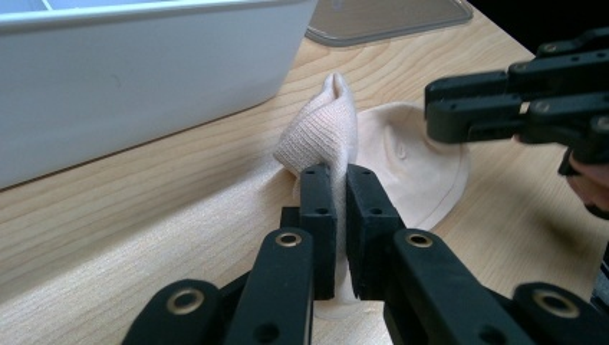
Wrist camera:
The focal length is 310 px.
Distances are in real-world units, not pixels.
1. Distance, point <52, 151> to point <303, 239>? Tell me briefly.
Between point <52, 151> and point <303, 239>, the distance is 11.7 cm.
2. Of the two, point <444, 147> and point <52, 151>, which is closest to the camera? Answer in a sentence.
Comparing point <444, 147> and point <52, 151>, the smaller distance from the camera belongs to point <52, 151>.
3. Verify: point <520, 180> has smaller depth from the camera than point <457, 161>.
Nope.
4. What's the range from the camera to point <303, 239>? Tell me briefly.
The camera is separated from point <303, 239> by 7.1 cm.
5. How much farther from the camera is point <402, 130> than point <178, 79>? Answer in a sentence.
Compared with point <178, 79>, point <402, 130> is farther from the lens by 6.5 cm.
